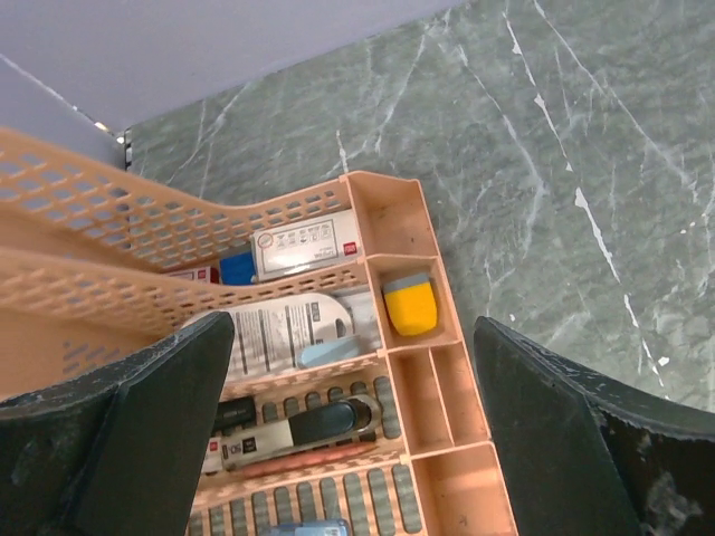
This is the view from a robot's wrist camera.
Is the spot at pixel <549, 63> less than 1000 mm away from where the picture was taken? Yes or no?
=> Yes.
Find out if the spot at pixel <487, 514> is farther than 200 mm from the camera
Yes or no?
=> Yes.
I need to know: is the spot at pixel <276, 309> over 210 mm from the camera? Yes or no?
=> Yes.
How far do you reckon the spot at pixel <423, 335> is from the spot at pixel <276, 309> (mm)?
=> I get 142 mm.
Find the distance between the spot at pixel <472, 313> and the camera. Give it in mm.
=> Estimated at 425 mm.
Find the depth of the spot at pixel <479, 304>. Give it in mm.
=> It's roughly 425 mm from the lens.
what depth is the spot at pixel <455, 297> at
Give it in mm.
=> I'd estimate 433 mm.
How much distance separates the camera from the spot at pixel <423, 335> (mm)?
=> 396 mm or so.
